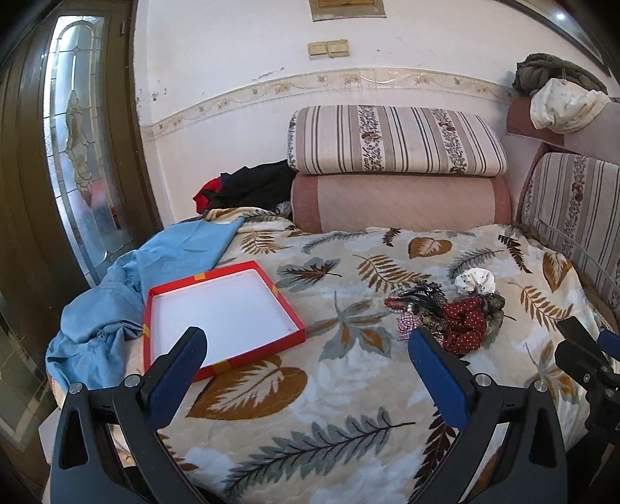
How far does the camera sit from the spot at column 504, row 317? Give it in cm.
About 32.5 cm
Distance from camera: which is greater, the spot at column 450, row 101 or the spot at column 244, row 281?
The spot at column 450, row 101
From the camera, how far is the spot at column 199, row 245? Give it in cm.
About 70.0 cm
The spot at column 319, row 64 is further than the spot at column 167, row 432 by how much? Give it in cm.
About 54.5 cm
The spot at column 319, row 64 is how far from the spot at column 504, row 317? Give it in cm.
About 108.1 cm
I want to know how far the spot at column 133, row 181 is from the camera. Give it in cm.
About 97.0 cm
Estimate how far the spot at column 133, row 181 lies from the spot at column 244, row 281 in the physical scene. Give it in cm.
About 102.3 cm
